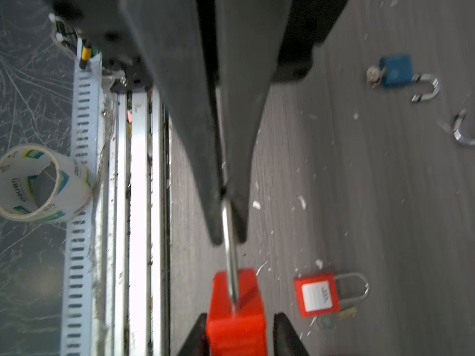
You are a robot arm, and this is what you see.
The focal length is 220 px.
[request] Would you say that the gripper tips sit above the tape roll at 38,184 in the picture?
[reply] no
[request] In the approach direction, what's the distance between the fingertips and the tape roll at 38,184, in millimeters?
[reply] 219 millimeters
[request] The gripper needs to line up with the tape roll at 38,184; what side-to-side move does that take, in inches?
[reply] 11.0 inches left
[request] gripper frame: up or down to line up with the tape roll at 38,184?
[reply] down
